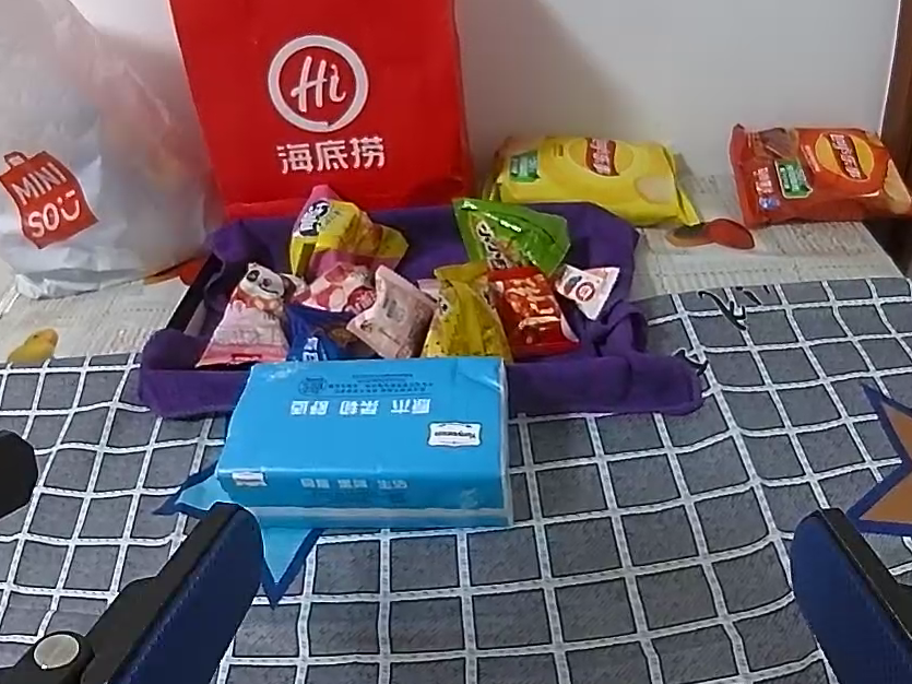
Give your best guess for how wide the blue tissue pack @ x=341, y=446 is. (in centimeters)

9 centimeters

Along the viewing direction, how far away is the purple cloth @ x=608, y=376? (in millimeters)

410 millimeters

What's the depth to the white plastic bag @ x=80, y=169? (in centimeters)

47 centimeters

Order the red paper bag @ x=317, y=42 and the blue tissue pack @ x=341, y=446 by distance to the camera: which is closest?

the blue tissue pack

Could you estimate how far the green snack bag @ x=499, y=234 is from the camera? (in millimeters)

488 millimeters

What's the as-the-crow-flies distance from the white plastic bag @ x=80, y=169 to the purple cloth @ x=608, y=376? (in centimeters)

47 centimeters

